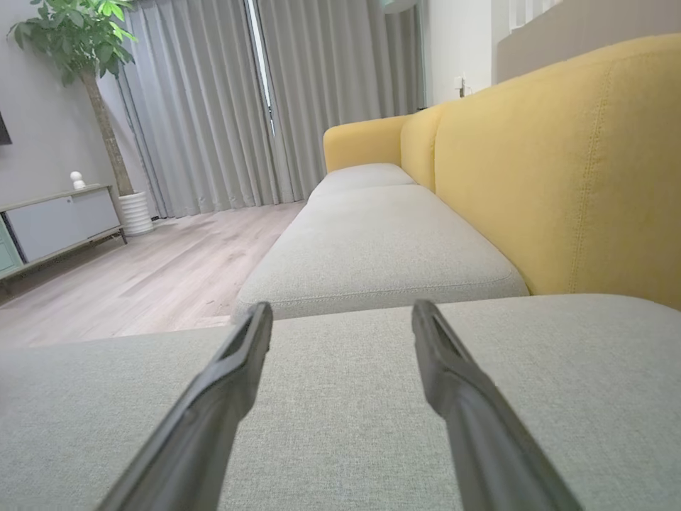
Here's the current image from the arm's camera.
checking depth order, the surface at (53, 423) or the surface at (335, 275) nearer the camera? the surface at (53, 423)
which of the surface at (67, 84) and the surface at (323, 38) does the camera see from farther away the surface at (323, 38)
What is the distance between the camera and the surface at (291, 166), in m? 3.65 meters
the depth at the surface at (365, 153), in m? 2.74 meters
Is the separation between the surface at (391, 56) and the camera under 2 meters? Answer yes or no. no
What is the Euclidean distance between the surface at (53, 423) and the surface at (291, 166), in m? 3.51 meters
Distance of the surface at (335, 275) relative to the surface at (67, 84), in m? 3.37 meters
